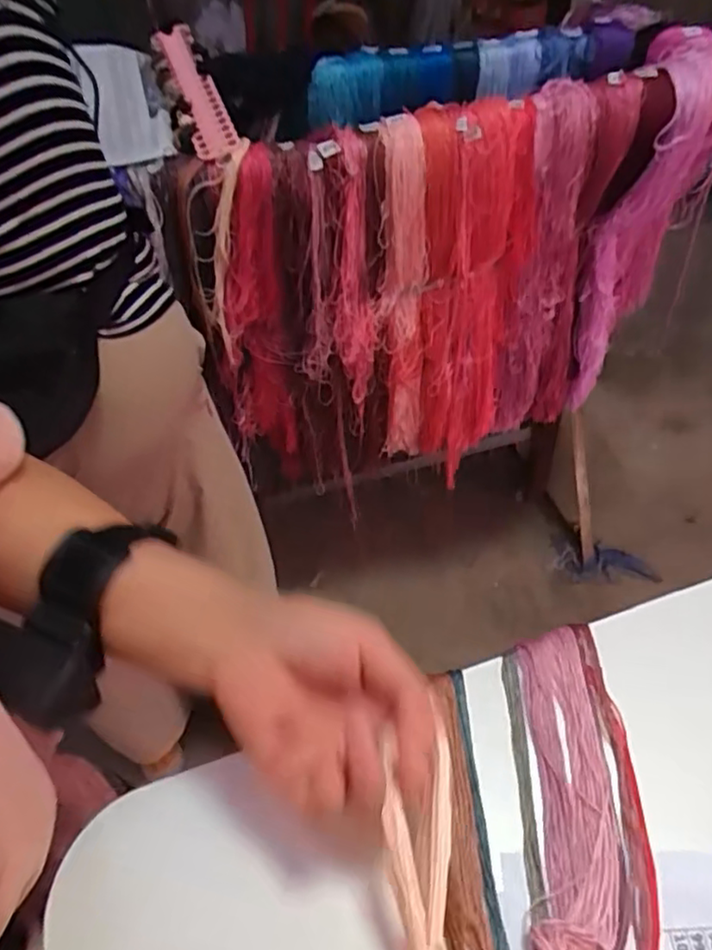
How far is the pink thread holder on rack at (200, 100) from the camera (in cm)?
85.8
